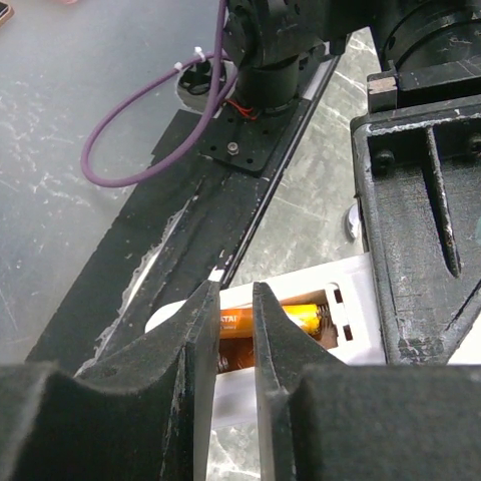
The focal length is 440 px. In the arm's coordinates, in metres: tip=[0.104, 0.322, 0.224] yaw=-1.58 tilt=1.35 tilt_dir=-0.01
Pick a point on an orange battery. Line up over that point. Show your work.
Orange battery: at (232, 328)
Going straight down, the gripper lands at: (235, 299)
Offset right in the image ≈ -0.001 m
Offset up in the image ≈ -0.011 m
Image right, in the arm's axes = (cos(yaw), sin(yaw)) = (cos(-1.58), sin(-1.58)) = (-0.009, -1.000)
Image up, in the arm's axes = (-sin(yaw), cos(yaw)) = (1.000, -0.009)
Move = offset right × image right + offset up × image up = -0.001 × (-0.009, -1.000) + (-0.011) × (1.000, -0.009) = (-0.011, 0.001) m
Target = tip + move = (0.104, 0.322) + (-0.011, 0.001) = (0.093, 0.323) m
Distance to move = √((-0.011)² + 0.001²) = 0.011 m
Lined up before the move (within 0.02 m)? 0.011 < 0.02, so yes
